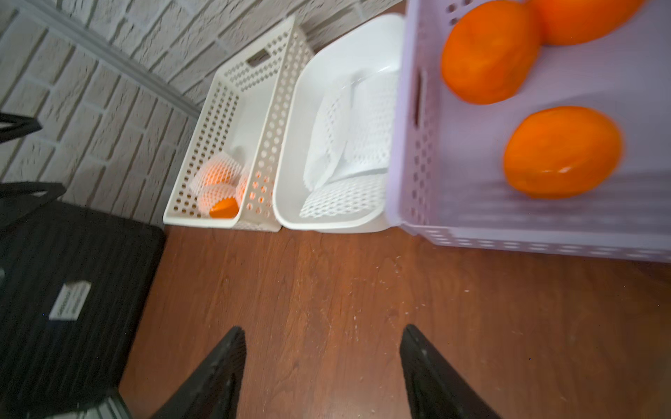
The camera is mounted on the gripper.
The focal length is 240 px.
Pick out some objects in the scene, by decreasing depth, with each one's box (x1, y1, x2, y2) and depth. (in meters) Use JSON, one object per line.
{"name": "white plastic basket", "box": [164, 17, 313, 231], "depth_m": 0.536}
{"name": "white foam fruit net", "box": [189, 152, 242, 203], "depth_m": 0.453}
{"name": "orange fruit", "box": [201, 163, 235, 186], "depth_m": 0.448}
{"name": "white foam fruit net", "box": [197, 183, 236, 216], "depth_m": 0.403}
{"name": "orange fruit", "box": [209, 197, 239, 218], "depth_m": 0.382}
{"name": "white foam fruit net", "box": [303, 76, 352, 191], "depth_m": 0.314}
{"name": "white plastic basket", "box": [273, 14, 405, 233], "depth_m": 0.303}
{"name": "white foam fruit net", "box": [343, 72, 398, 170], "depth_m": 0.271}
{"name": "white foam fruit net", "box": [300, 174, 387, 218], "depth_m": 0.246}
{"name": "orange fruit", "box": [441, 0, 541, 104], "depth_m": 0.187}
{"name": "orange fruit", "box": [504, 106, 623, 199], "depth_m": 0.154}

